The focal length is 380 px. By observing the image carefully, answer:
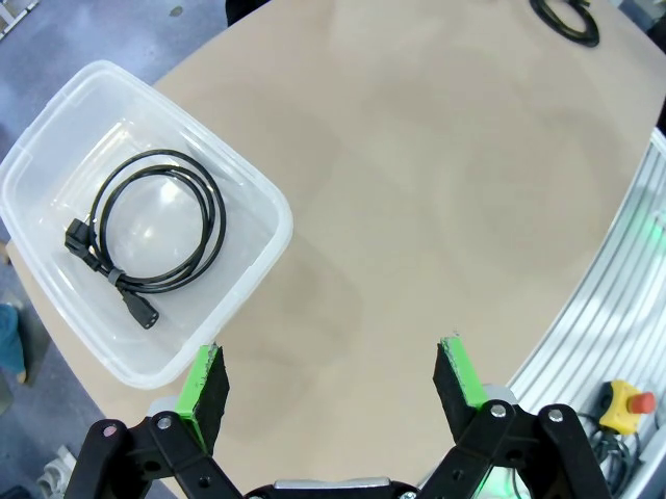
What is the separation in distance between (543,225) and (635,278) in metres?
0.35

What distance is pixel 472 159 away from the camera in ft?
1.43

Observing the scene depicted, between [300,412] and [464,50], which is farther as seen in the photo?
[464,50]

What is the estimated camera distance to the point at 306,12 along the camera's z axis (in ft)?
1.58

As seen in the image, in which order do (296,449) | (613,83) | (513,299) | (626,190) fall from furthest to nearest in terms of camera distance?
(613,83)
(626,190)
(513,299)
(296,449)

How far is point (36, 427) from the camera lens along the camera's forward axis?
3.692ft

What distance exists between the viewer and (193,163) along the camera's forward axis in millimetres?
390

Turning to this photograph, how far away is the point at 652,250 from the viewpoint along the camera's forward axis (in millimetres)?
570

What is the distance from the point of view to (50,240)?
1.232 ft

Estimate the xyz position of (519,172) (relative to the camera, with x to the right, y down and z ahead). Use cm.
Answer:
(23.7, -10.7, 43.4)

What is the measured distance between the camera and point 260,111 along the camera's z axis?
1.455 feet

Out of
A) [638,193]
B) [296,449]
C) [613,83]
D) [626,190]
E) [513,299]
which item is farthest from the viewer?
[638,193]

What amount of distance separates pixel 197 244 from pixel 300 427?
226 mm

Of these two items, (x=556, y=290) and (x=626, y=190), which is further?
(x=626, y=190)

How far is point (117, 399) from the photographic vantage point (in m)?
0.37

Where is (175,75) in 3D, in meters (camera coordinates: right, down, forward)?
(-0.221, -0.254, 0.457)

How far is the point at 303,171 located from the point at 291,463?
325mm

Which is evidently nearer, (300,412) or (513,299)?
(300,412)

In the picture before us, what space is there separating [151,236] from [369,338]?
26.9 centimetres

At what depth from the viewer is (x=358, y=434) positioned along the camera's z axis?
0.37 metres

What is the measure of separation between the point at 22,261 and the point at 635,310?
1013 mm

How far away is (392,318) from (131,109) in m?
0.39

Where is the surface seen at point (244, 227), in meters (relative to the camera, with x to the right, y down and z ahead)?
(-0.098, -0.032, 0.406)
